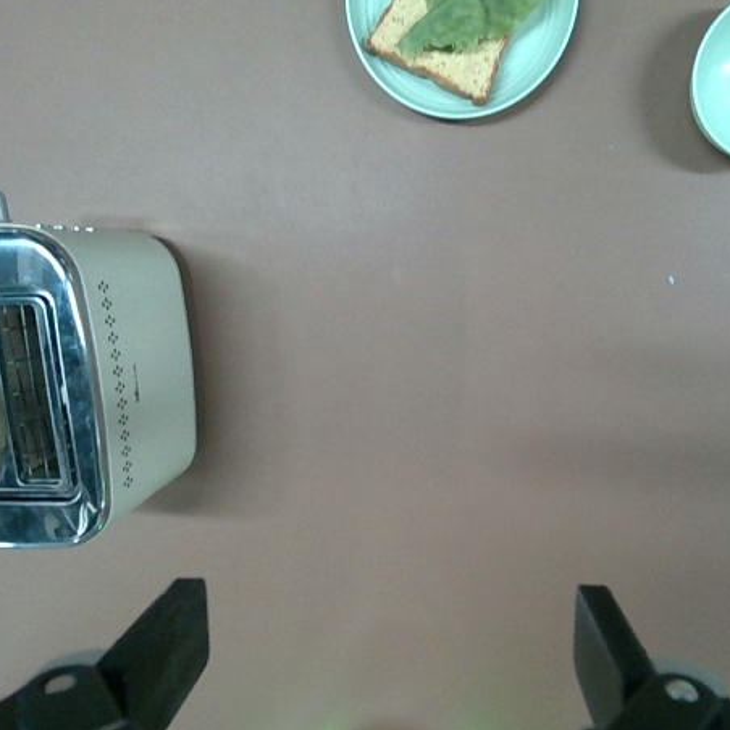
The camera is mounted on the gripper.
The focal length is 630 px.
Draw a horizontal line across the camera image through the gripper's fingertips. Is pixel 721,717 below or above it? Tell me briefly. Pixel 721,717 appears below the gripper's fingertips in the camera image.
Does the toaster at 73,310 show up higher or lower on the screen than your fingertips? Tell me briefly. In the photo, the toaster at 73,310 appears higher than the fingertips.
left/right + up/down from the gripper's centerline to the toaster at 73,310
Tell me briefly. The offset is 250 mm left and 88 mm up.
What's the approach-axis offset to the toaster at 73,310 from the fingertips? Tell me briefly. Around 295 mm forward.
